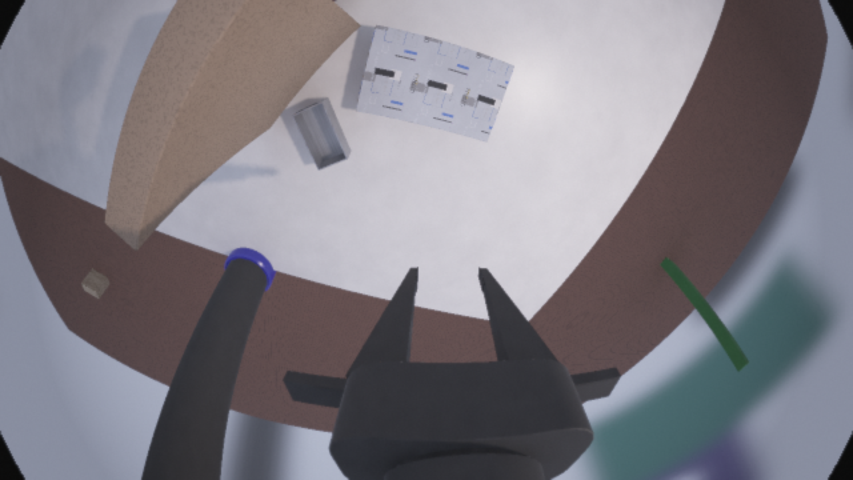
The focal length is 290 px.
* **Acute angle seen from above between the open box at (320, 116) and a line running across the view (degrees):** 73
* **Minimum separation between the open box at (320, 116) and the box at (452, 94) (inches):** 1
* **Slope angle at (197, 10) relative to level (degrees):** 0
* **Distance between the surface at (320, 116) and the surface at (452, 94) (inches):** 6
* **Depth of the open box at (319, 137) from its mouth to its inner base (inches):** 1
